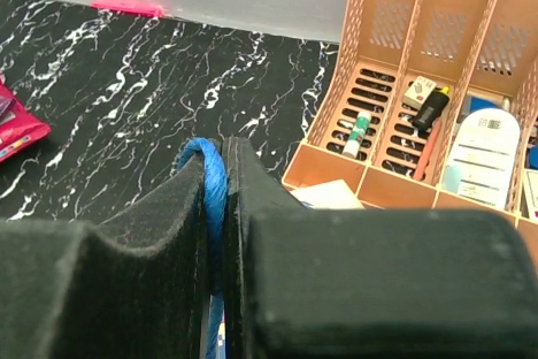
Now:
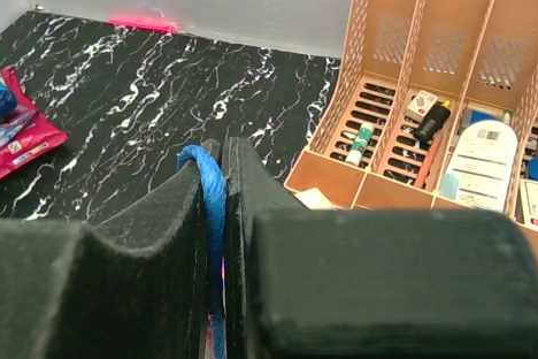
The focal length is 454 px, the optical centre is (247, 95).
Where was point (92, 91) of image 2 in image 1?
[76, 80]
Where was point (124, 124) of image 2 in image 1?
[111, 115]
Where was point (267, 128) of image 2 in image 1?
[261, 117]
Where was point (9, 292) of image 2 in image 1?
on the gripper
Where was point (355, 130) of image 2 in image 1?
[352, 118]
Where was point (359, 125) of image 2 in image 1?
[356, 114]
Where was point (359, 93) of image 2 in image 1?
[355, 79]
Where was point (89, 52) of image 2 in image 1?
[71, 38]
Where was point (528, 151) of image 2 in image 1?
[530, 139]
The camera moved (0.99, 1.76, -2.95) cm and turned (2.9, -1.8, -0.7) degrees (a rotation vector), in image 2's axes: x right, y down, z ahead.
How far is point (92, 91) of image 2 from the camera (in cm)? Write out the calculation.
Match in image 1: (76, 80)
Lens distortion: small
Corrected for the turn = (76, 80) rotated by (-2.9, 1.8, 0.7) degrees = (92, 101)
Parallax in y = 101 − 91 = 10 px
Pixels from centre = 101 − 95 = 6 px
Depth = (focal length × move down − pixels from centre × move ahead) ÷ parallax = (454 × 1.76 − 6 × (-2.95)) ÷ 10 = (799.04 − (-17.7)) ÷ 10 = 816.74 ÷ 10 = 81.7 cm
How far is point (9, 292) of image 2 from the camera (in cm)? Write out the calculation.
Match in image 1: it moves with the camera, so can't triangulate
Depth by eye ≈ 3.1 cm
